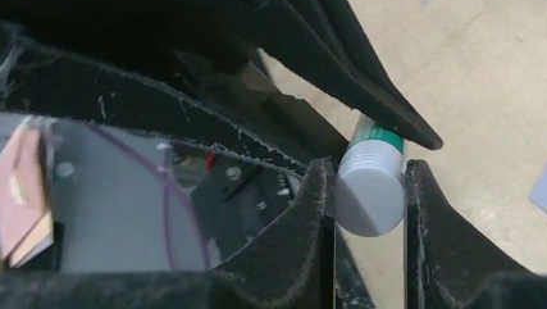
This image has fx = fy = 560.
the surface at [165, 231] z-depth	68 cm.
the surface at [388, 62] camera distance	47 cm.
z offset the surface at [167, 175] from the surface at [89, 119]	53 cm.
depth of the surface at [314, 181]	13 cm.
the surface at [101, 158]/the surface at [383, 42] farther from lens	The surface at [101, 158].
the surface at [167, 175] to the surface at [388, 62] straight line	33 cm.
